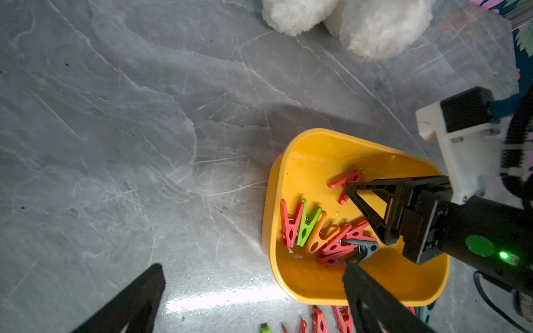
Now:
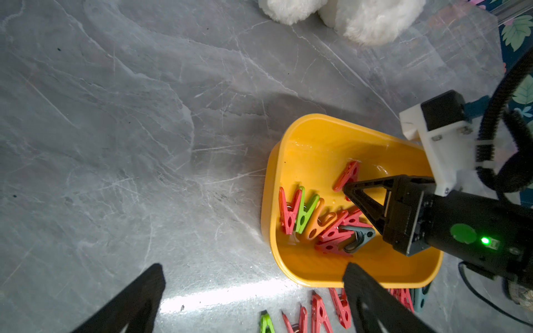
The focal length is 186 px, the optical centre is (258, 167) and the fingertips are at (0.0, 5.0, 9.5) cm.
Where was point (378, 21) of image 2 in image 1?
[383, 36]
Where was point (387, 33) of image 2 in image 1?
[392, 48]
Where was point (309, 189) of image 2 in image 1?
[311, 201]
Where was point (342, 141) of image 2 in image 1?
[346, 153]
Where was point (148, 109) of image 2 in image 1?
[151, 122]
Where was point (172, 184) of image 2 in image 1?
[175, 196]
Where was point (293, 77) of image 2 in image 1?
[296, 88]
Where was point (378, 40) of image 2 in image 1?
[382, 54]
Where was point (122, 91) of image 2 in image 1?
[127, 104]
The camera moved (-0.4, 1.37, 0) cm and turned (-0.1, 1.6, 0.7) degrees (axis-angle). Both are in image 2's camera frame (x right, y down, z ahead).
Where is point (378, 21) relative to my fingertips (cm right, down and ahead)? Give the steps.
In image 1: (383, 36)
Lens distortion: small
Without the rotation = (383, 36) rotated by (0.1, -1.6, -0.7) degrees = (374, 36)
Parallax in y = 36 − 21 = 15 px
Pixels from centre = 36 − 167 = -131 px
Depth = (focal length × move down − pixels from centre × move ahead) / parallax = (186 × 1.37 − (-131) × 0) / 15 = (254.82 − 0) / 15 = 254.82 / 15 = 17.0 cm
Right of the camera ≈ 11.1 cm
Down from the camera ≈ -12.5 cm
From the fingertips = (right, down, depth) − fingertips = (11.1, -12.5, 17.0) − (0.0, 5.0, 9.5) = (11.1, -17.5, 7.5) cm
If I closed now, would that point be between the fingertips? no
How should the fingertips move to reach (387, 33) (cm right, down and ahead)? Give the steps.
In image 1: (392, 48)
Lens distortion: small, but non-square pixels can throw off triangulation
Estimated depth ≈ 18.6 cm
Right of the camera ≈ 13.0 cm
Down from the camera ≈ -12.6 cm
From the fingertips = (right, down, depth) − fingertips = (13.0, -12.6, 18.6) − (0.0, 5.0, 9.5) = (13.0, -17.6, 9.1) cm
If I closed now, would that point be between the fingertips? no
